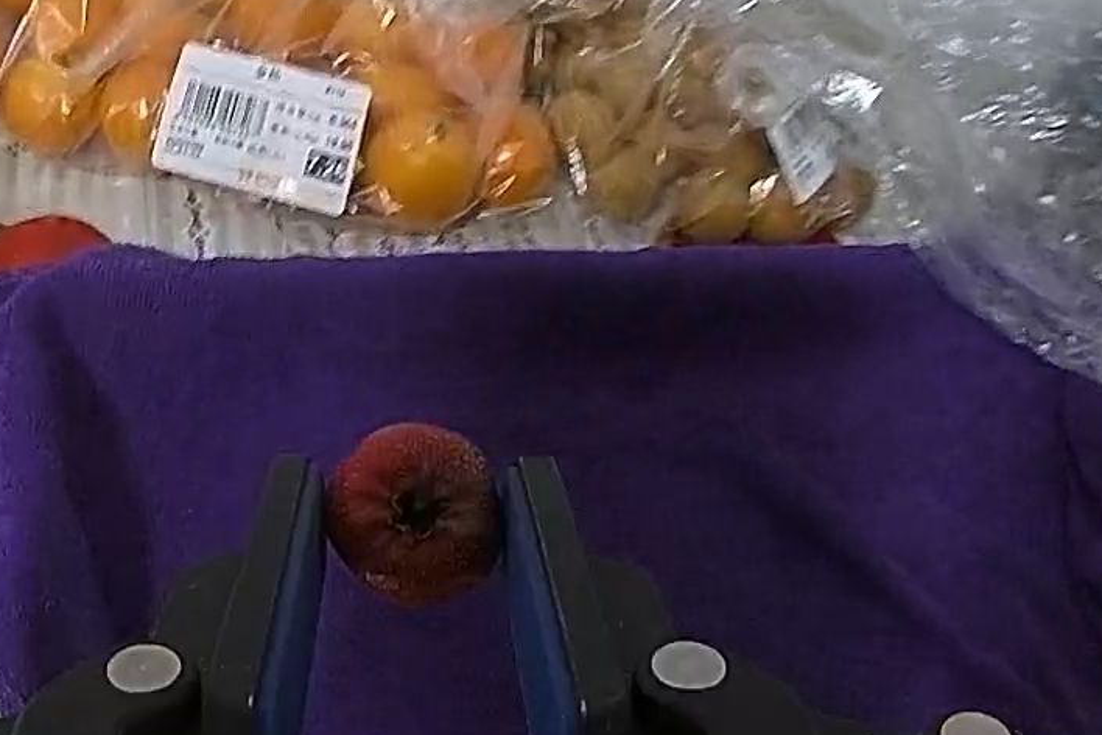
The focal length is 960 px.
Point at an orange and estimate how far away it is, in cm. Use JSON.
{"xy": [49, 106], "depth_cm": 26.2}
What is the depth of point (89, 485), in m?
0.190
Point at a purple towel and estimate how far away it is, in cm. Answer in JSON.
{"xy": [861, 492], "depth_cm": 25.2}
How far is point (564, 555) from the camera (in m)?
0.095
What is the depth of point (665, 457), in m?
0.248
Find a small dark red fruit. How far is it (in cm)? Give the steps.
Pixel: (411, 520)
Edges: (392, 425), (430, 603)
Span in the image = sqrt((430 - 392)^2 + (603 - 425)^2) = 182 px
Actual span: about 2.3 cm
Distance = focal length * actual span / span in the image = 960 * 2.3 / 182 = 12.1 cm
